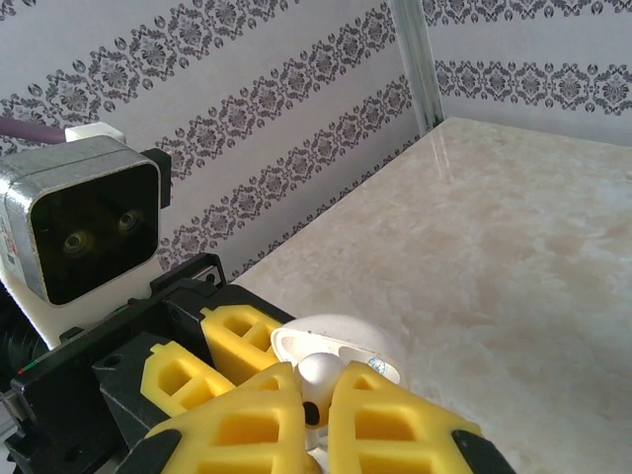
Quick one: the spot at (417, 250) or the spot at (115, 143), which is farther out from the camera?
[A] the spot at (115, 143)
[B] the spot at (417, 250)
B
How distant is the spot at (115, 143) from the spot at (34, 218)?
[A] 103 millimetres
[B] 62 millimetres
[C] 37 millimetres
[D] 22 millimetres
C
What is the depth value of the spot at (571, 227)?
[A] 239 millimetres
[B] 470 millimetres
B
What is the distance between the camera and the spot at (34, 218)?
[A] 949 millimetres
[B] 209 millimetres
[C] 98 millimetres
[D] 445 millimetres
C
From the camera, how far is the spot at (403, 328)?
[A] 215 millimetres
[B] 459 millimetres
B
